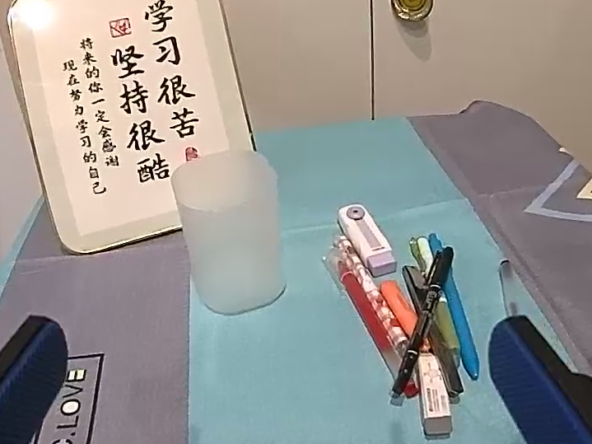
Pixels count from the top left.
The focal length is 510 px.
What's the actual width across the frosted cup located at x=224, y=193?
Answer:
0.06 m.
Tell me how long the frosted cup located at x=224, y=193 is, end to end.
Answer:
0.11 m.
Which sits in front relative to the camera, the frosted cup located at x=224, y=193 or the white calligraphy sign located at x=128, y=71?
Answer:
The frosted cup.
